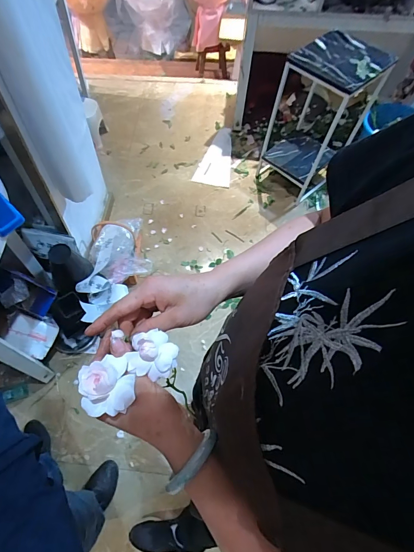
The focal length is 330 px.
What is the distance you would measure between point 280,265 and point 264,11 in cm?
175.7

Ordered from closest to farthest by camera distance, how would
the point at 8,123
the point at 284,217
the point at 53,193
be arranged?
the point at 8,123 < the point at 53,193 < the point at 284,217

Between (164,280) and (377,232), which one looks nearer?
(377,232)

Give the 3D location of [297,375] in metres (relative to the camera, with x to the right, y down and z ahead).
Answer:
(0.063, 0.071, 0.235)

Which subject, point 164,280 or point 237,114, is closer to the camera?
point 164,280

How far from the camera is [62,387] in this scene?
1.22 m

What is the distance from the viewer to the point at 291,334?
256mm

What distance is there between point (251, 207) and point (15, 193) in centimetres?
110.8

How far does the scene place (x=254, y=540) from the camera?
27.5 centimetres

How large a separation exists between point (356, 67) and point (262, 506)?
1539 millimetres

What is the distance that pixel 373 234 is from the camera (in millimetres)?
247

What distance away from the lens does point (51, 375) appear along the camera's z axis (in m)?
1.21

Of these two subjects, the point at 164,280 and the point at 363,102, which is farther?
the point at 363,102

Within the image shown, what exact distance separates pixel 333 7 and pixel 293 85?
0.59m

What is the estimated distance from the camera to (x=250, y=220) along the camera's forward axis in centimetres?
169.4

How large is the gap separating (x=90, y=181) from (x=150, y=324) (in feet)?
4.30

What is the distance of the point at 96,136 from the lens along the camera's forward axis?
1.82 meters

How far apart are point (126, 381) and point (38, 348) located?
1.03 meters

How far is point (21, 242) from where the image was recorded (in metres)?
1.12

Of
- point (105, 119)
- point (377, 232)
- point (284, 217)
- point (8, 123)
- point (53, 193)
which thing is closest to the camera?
point (377, 232)

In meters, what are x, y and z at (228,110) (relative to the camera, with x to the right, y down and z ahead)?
(0.123, -1.041, 2.125)

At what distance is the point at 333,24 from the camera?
149.5 centimetres

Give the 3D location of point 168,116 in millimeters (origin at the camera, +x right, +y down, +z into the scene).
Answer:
(-256, -999, 2075)
